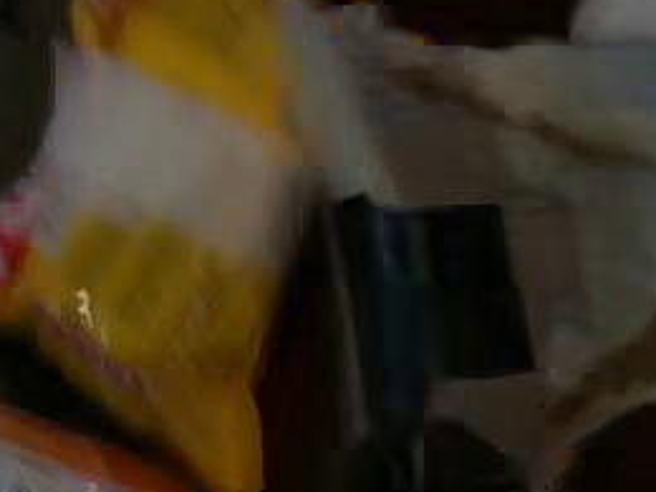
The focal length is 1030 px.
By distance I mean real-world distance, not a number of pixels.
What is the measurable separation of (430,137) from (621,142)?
0.025m

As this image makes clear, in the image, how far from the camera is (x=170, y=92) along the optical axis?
200mm

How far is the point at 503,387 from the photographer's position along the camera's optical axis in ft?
0.413

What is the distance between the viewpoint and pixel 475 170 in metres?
0.137

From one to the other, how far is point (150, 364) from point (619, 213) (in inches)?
3.80

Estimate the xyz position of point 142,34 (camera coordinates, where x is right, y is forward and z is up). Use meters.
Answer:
(-0.037, 0.208, 0.042)

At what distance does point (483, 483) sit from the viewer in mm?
86

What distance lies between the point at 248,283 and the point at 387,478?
10.2 cm

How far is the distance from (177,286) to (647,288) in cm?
8.9

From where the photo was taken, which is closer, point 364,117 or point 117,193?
point 364,117

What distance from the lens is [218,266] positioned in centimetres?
19.0

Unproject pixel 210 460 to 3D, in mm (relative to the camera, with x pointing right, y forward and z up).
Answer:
(-23, 198, -42)

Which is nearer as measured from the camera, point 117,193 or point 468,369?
point 468,369

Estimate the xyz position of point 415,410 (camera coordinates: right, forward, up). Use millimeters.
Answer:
(10, 115, -19)

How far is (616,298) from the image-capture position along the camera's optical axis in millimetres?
137

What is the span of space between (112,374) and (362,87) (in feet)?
0.284

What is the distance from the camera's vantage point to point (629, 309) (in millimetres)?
138

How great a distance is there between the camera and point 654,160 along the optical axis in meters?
0.137

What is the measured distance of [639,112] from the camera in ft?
0.452
